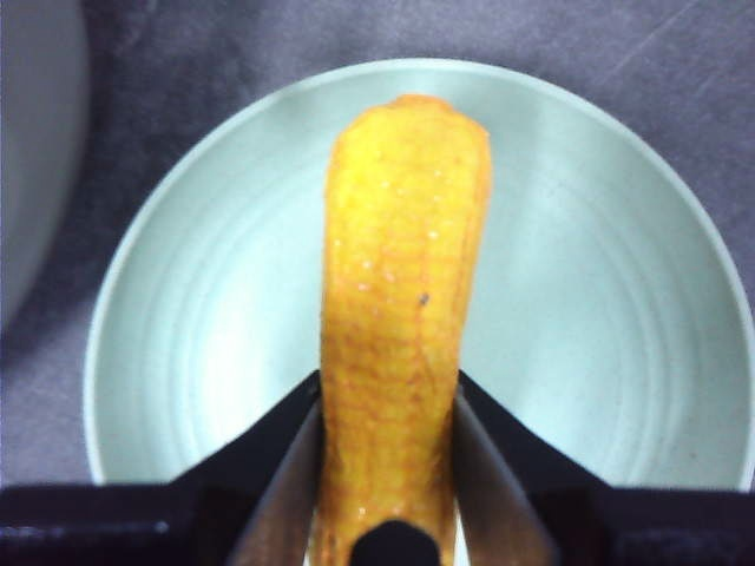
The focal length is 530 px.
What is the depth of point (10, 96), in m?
0.131
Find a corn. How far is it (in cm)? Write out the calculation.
Location: (401, 318)
Edge pixels: (321, 328), (461, 334)
Apparent size = √((461 − 321)² + (334 − 328)²) = 140 px
Actual size ≈ 2.9 cm
Distance from the camera = focal length × actual size ÷ apparent size = 530 × 2.9 ÷ 140 = 11.0 cm
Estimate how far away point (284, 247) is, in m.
0.187
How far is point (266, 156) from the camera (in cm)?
17.7
